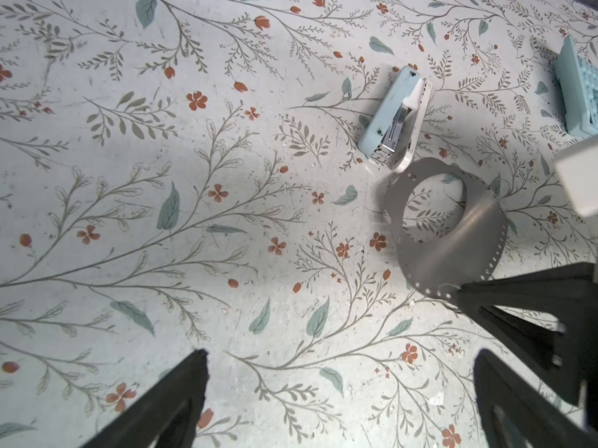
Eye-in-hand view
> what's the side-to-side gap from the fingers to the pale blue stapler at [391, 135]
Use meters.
0.052 meters to the right.
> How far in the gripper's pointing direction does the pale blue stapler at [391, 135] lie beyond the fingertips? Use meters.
0.198 meters.
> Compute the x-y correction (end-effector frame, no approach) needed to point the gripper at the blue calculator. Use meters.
0.317 meters to the right, 0.042 meters up.
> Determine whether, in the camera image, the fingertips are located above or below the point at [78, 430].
Above.
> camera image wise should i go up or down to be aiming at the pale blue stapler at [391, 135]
Up.
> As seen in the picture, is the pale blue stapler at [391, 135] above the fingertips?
Yes.
